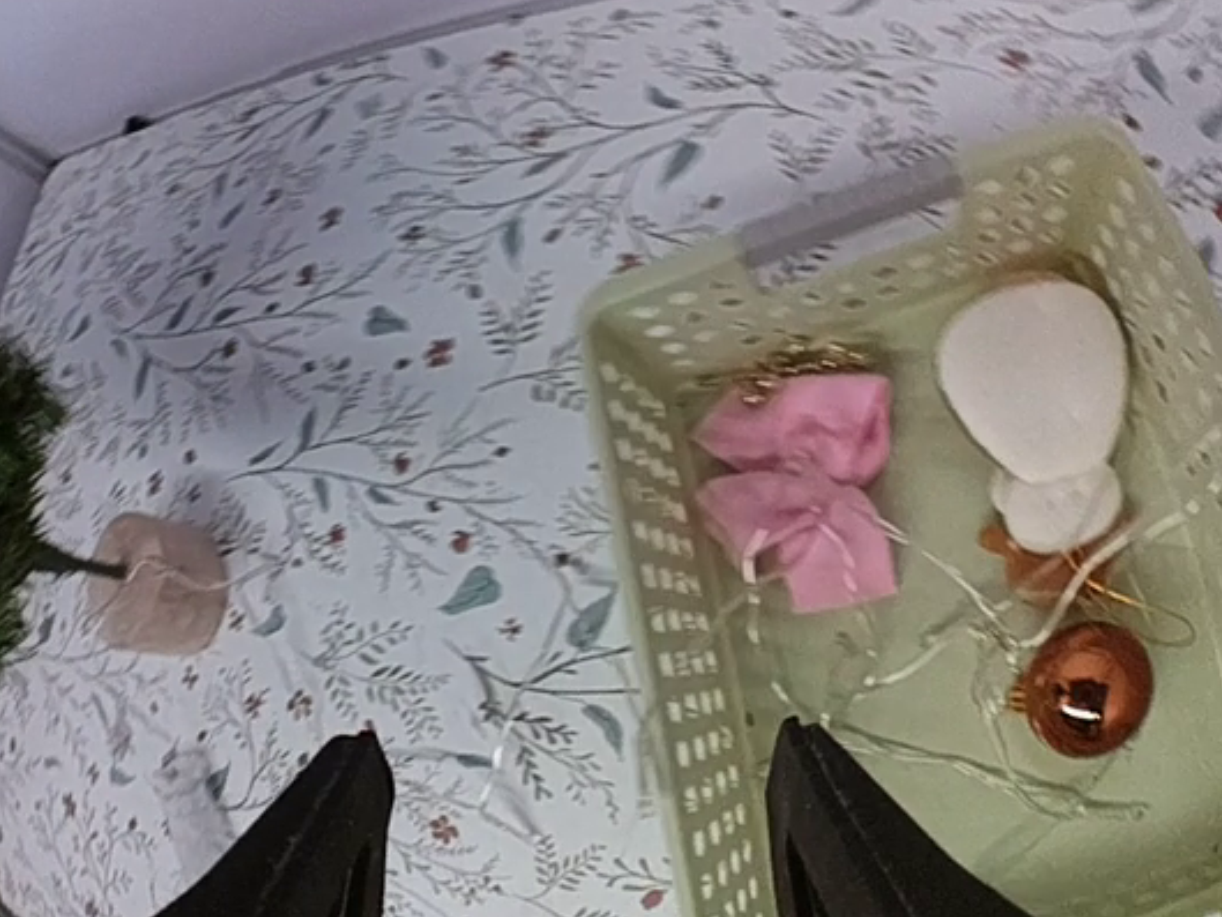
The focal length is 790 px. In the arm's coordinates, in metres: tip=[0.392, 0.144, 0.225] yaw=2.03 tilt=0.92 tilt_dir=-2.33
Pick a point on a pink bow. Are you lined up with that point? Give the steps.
Pink bow: at (809, 446)
Where the gripper would land if it went straight down: (807, 699)
Gap right in the picture ≈ 0.013 m
Gap up in the picture ≈ 0.095 m
Picture right, in the arm's axes = (cos(yaw), sin(yaw)) = (cos(2.03), sin(2.03)) = (-0.443, 0.896)
Picture up, in the arm's axes = (-sin(yaw), cos(yaw)) = (-0.896, -0.443)
Move = gap right * picture right + gap up * picture up = 0.013 * (-0.443, 0.896) + 0.095 * (-0.896, -0.443) = (-0.091, -0.030) m
Target = tip + move = (0.392, 0.144) + (-0.091, -0.030) = (0.301, 0.114) m
Distance to move = sqrt((-0.091)^2 + (-0.030)^2) = 0.096 m
Lined up (within 0.02 m)? 0.096 >= 0.02, so no
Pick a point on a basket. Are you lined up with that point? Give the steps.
Basket: at (1061, 197)
Where the gripper would land if it went straight down: (807, 699)
Gap right in the picture ≈ 0.126 m
Gap up in the picture ≈ 0.160 m
Picture right, in the arm's axes = (cos(yaw), sin(yaw)) = (cos(2.03), sin(2.03)) = (-0.443, 0.896)
Picture up, in the arm's axes = (-sin(yaw), cos(yaw)) = (-0.896, -0.443)
Move = gap right * picture right + gap up * picture up = 0.126 * (-0.443, 0.896) + 0.160 * (-0.896, -0.443) = (-0.199, 0.042) m
Target = tip + move = (0.392, 0.144) + (-0.199, 0.042) = (0.193, 0.186) m
Distance to move = sqrt((-0.199)^2 + 0.042^2) = 0.203 m
Lined up (within 0.02 m)? 0.203 >= 0.02, so no
